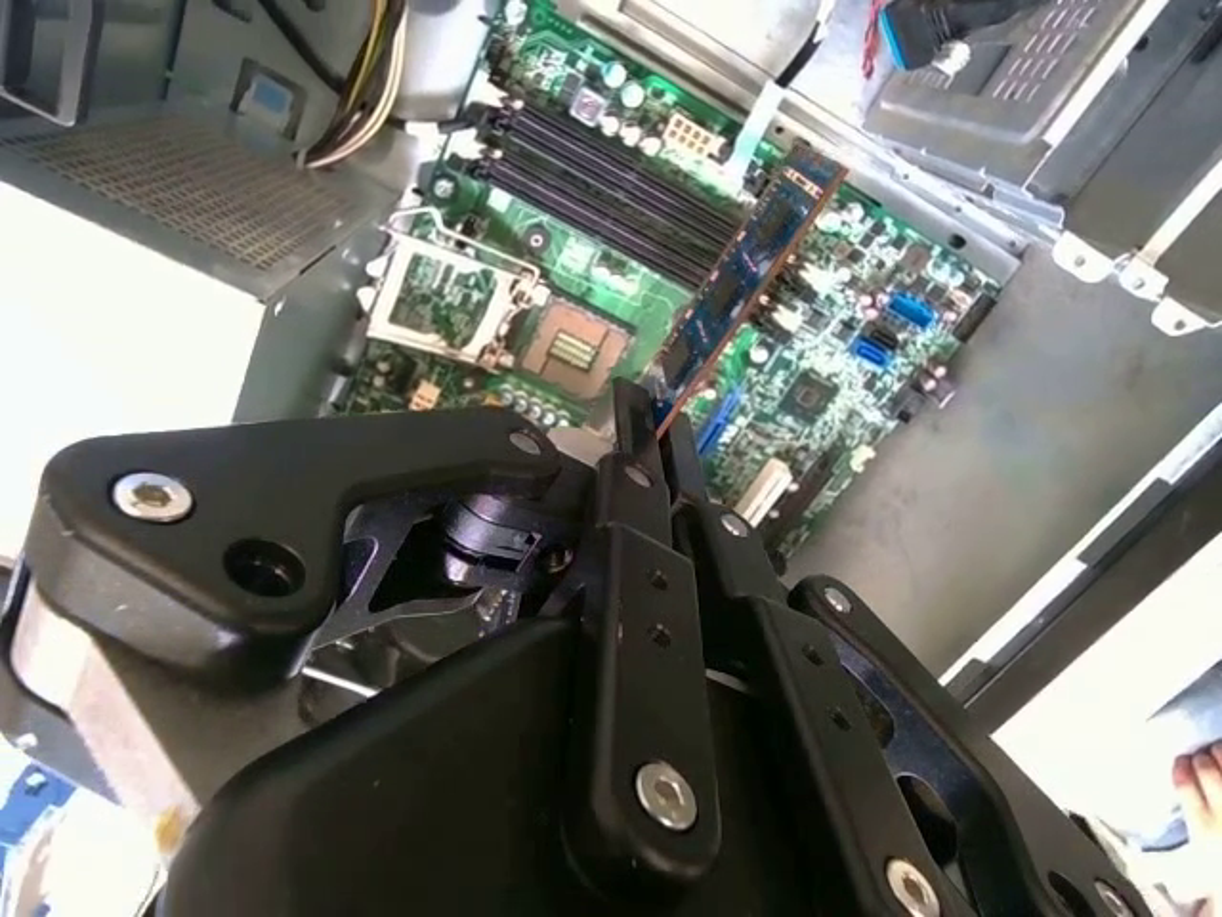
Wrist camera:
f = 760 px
Q: Determine the vector, in cm, from the camera's origin to the processor chip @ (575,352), with components along x right, y down, z forward.
A: (-1.5, -4.8, 35.1)
